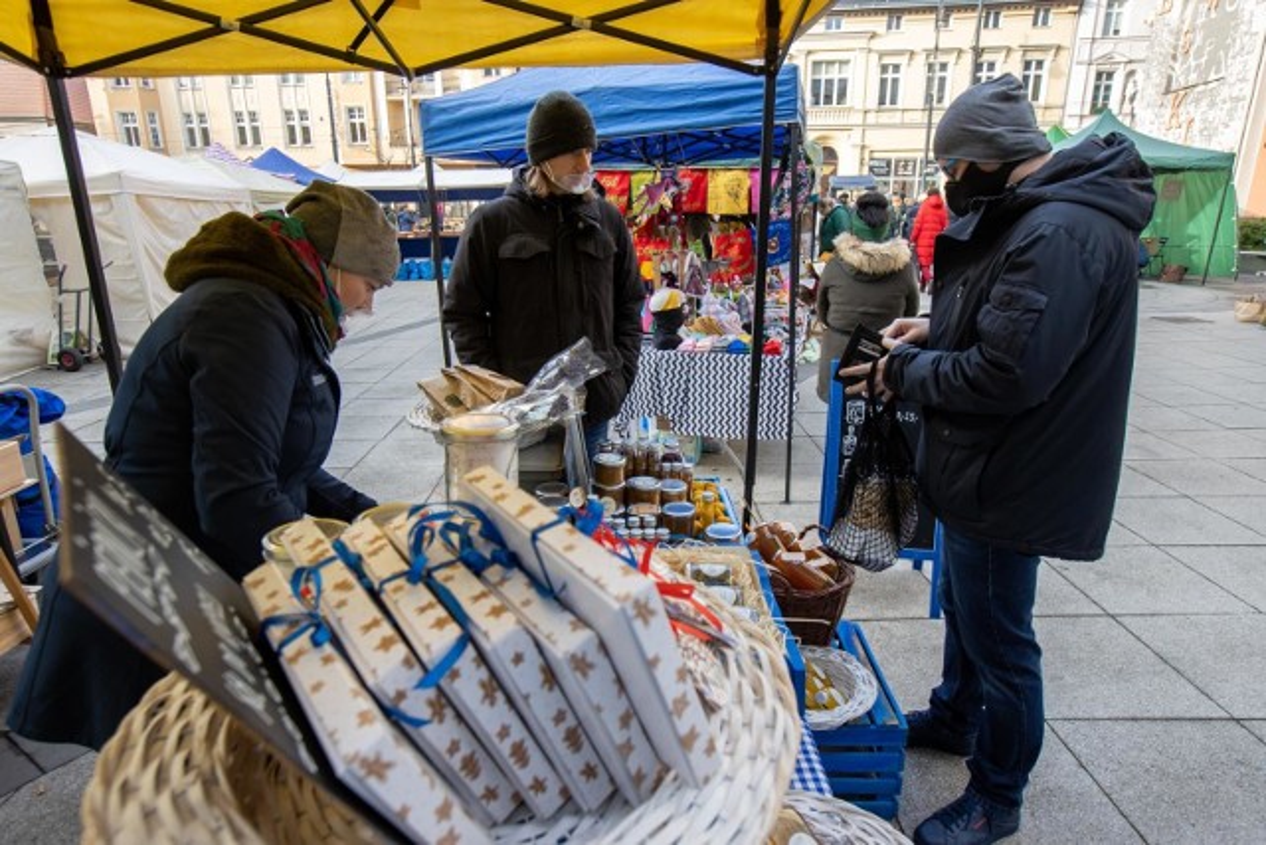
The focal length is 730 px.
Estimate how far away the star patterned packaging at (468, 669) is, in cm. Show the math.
Opposite edges: (355, 524), (558, 809)
Real span ≈ 36.0 cm
Apparent span = sqrt((558 - 355)^2 + (809 - 524)^2) = 350 px
Depth = focal length * real span / apparent span = 730 * 36.0 / 350 = 75.1 cm
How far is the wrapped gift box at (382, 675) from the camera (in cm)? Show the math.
Opposite edges: (288, 524), (503, 820)
Real span ≈ 37.3 cm
Apparent span = sqrt((503 - 288)^2 + (820 - 524)^2) = 366 px
Depth = focal length * real span / apparent span = 730 * 37.3 / 366 = 74.4 cm
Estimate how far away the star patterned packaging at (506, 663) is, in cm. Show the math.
Opposite edges: (406, 516), (607, 801)
Real span ≈ 36.0 cm
Apparent span = sqrt((607 - 406)^2 + (801 - 516)^2) = 349 px
Depth = focal length * real span / apparent span = 730 * 36.0 / 349 = 75.3 cm
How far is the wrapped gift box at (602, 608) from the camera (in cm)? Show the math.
Opposite edges: (478, 468), (710, 775)
Real span ≈ 39.5 cm
Apparent span = sqrt((710 - 478)^2 + (775 - 468)^2) = 385 px
Depth = focal length * real span / apparent span = 730 * 39.5 / 385 = 74.9 cm
